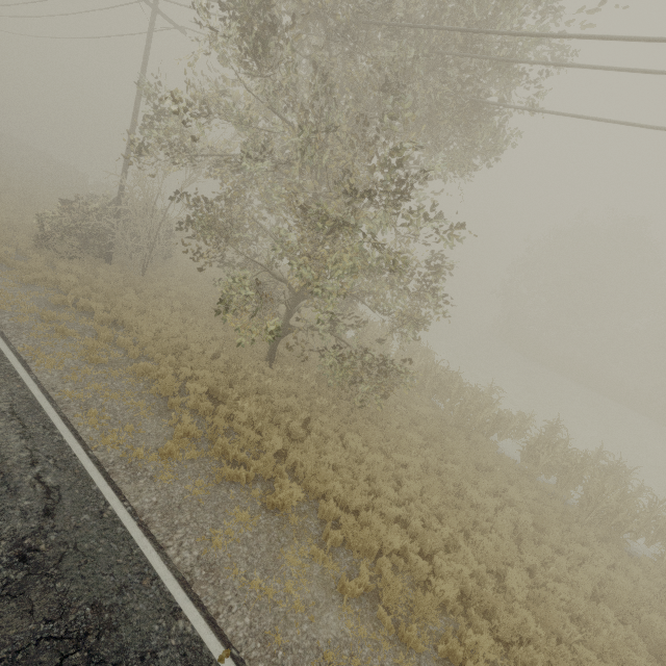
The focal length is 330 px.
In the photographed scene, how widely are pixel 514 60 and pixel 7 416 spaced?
13553 mm

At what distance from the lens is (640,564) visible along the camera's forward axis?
34.7 feet

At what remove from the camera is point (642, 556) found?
10.3 meters

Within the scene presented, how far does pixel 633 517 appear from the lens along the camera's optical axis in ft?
35.0

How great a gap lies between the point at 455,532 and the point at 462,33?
12.4 meters

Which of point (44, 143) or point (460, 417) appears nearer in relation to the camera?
point (460, 417)

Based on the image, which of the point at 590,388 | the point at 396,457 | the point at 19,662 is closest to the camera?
the point at 19,662

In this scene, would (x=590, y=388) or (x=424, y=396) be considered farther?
(x=590, y=388)

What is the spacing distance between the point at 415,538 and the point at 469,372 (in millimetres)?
17899

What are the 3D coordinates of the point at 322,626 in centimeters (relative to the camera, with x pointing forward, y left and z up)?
(594, 19, -525)

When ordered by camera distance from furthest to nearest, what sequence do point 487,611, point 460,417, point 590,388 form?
point 590,388, point 460,417, point 487,611

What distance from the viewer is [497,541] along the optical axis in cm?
897

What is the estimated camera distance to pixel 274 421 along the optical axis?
35.4ft

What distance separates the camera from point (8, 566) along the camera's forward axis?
198 inches

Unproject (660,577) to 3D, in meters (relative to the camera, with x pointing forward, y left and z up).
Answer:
(10.02, -9.85, -7.35)

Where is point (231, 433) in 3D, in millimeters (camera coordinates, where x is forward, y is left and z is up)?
(9641, 2937, -2907)

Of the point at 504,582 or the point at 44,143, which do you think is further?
the point at 44,143

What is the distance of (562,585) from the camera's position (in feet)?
26.8

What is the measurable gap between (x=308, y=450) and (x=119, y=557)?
4903 millimetres
